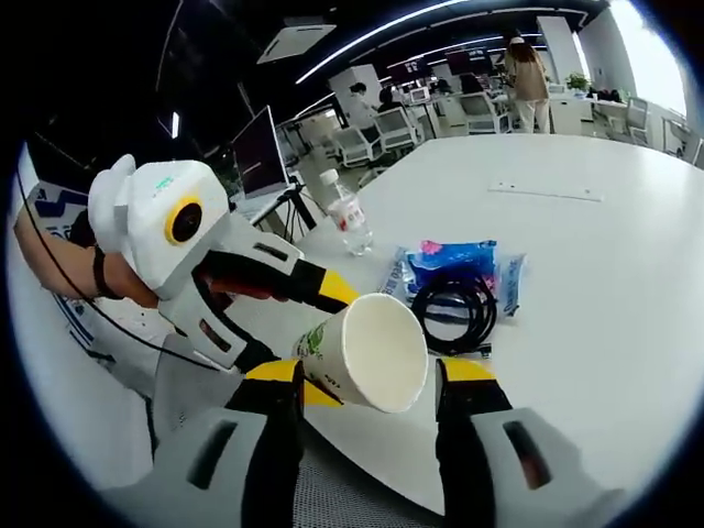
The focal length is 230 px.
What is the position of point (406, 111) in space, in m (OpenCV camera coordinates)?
(0.555, -1.836, 2.513)

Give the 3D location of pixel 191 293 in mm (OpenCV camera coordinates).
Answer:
(-107, 23, 115)

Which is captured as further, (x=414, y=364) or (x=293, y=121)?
(x=293, y=121)

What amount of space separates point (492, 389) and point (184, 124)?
17.468 feet

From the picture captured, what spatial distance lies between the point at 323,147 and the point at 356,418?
5493mm

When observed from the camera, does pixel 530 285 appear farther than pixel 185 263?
Yes

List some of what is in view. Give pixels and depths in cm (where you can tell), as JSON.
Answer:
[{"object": "table", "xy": [594, 264]}, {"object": "clear plastic bottle", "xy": [347, 215]}, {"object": "packet", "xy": [455, 260], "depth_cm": 29.9}]

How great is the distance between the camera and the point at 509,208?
393 millimetres

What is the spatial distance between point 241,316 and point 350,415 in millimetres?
361

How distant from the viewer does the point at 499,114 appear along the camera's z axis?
6.417 feet

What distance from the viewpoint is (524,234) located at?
32.4 cm

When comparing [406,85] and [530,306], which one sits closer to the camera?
[530,306]

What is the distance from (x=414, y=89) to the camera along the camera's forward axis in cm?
289.5

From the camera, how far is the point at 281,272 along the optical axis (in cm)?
15.0

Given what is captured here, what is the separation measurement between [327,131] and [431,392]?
236.03 inches

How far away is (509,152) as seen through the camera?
0.617 meters

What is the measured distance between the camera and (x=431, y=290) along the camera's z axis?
0.288 meters

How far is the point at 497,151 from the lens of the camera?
2.150ft
